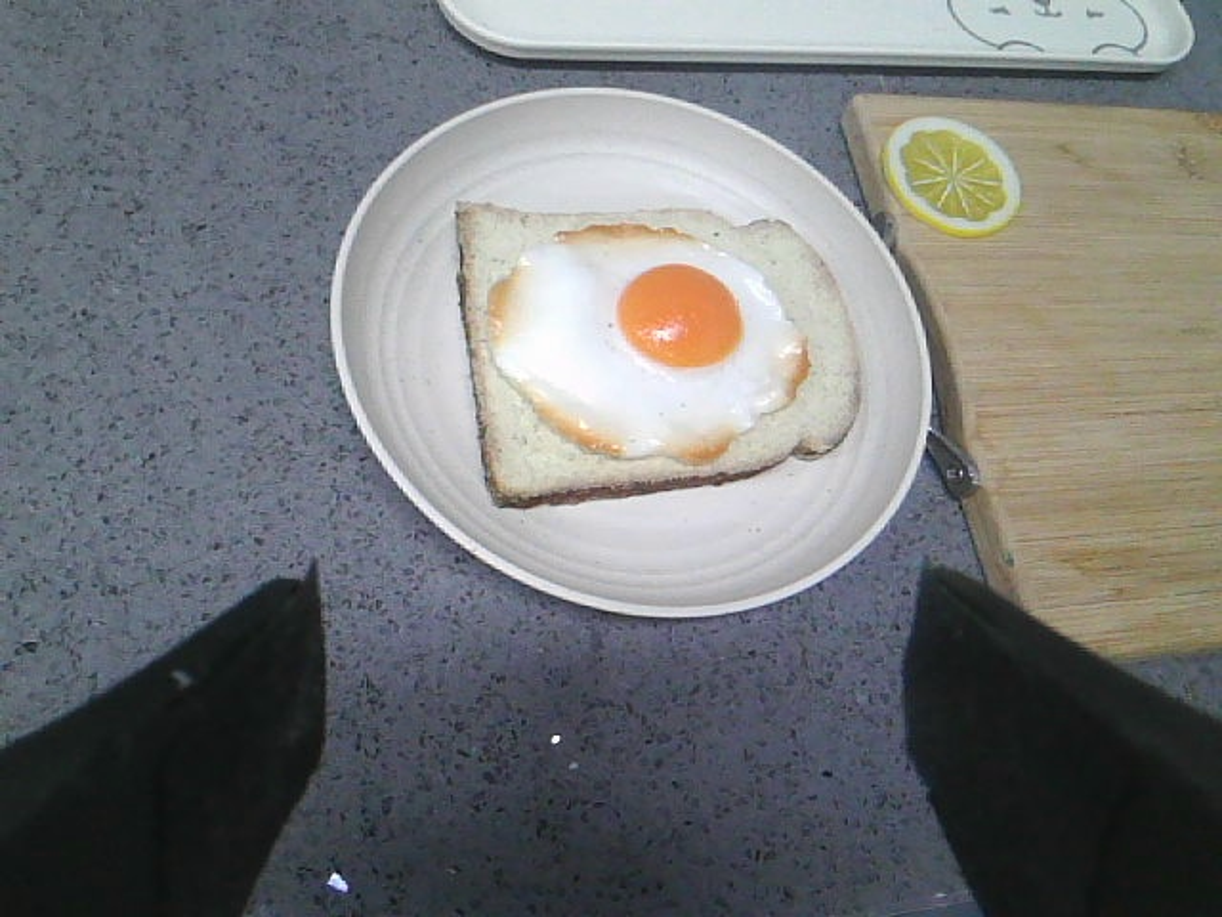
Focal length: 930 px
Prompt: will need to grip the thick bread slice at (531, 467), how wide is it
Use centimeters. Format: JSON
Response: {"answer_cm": 13.5}

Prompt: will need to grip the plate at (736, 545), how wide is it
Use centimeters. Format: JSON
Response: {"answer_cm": 19.6}

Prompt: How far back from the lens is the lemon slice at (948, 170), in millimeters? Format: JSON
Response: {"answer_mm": 385}

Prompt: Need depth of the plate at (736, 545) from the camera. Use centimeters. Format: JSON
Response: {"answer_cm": 29.8}

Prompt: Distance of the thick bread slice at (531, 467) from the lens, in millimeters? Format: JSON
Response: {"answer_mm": 284}

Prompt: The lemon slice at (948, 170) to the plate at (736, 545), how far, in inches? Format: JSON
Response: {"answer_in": 7.6}

